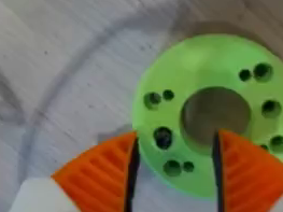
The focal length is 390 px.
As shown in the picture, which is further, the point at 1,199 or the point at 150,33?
the point at 1,199

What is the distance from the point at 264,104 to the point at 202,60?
0.042 m

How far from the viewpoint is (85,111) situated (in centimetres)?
23.3

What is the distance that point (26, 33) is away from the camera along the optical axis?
230mm

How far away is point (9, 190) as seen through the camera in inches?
9.92

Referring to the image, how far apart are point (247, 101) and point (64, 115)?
10.7cm

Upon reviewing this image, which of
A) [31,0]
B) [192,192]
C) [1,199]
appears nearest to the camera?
[192,192]

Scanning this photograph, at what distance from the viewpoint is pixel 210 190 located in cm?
20.3

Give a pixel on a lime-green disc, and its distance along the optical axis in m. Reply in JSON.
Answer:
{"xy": [218, 111], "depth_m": 0.222}

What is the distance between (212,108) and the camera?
0.222 meters

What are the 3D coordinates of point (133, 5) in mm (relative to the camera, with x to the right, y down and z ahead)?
(-4, -54, 217)

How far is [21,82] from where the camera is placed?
23.6 cm

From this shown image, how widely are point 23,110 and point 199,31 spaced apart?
11.3 cm

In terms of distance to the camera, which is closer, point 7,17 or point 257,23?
point 257,23

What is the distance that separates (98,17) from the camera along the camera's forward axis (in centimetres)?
22.1

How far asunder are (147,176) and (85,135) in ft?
0.146

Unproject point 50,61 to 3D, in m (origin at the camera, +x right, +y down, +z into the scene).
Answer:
(-0.052, -0.025, 0.231)

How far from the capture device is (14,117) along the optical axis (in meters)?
0.241
